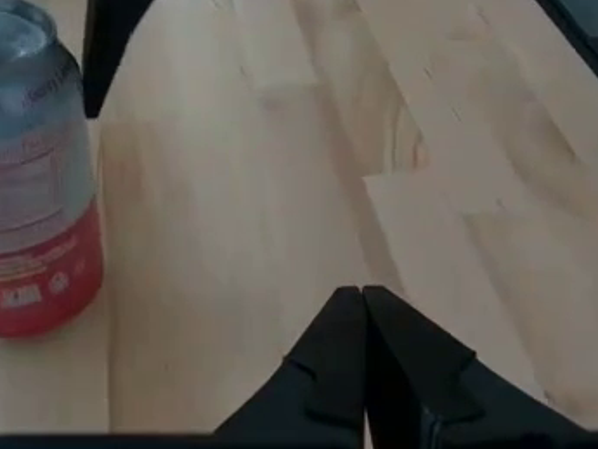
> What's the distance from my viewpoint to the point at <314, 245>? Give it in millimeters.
286 mm.
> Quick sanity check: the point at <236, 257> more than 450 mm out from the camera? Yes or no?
No.
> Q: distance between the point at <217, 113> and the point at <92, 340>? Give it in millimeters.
154 mm.
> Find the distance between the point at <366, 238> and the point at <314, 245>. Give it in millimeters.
28 mm.
